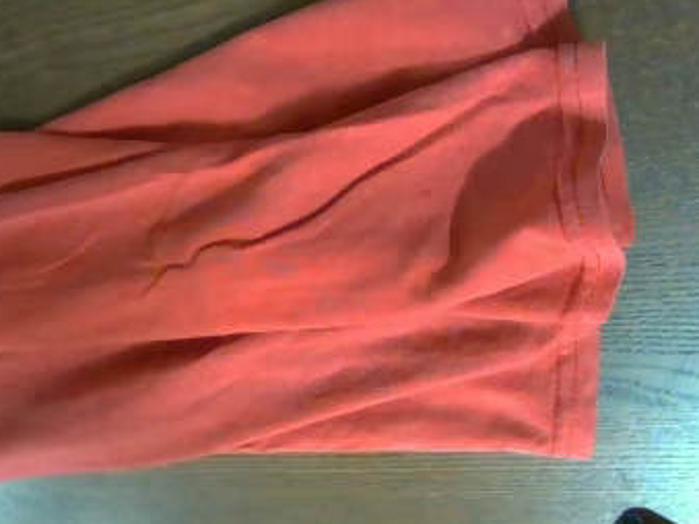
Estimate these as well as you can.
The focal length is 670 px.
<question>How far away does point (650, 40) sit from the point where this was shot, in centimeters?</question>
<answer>About 23.9 cm from the camera.</answer>
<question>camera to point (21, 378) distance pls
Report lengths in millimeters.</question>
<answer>313 mm or so.</answer>
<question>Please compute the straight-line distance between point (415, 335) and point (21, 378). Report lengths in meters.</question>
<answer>Straight line: 0.193 m.</answer>
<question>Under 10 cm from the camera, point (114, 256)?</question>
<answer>No</answer>
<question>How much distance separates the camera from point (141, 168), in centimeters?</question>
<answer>Point (141, 168) sits about 26.2 cm away.</answer>
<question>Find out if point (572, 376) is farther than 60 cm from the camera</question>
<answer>No</answer>
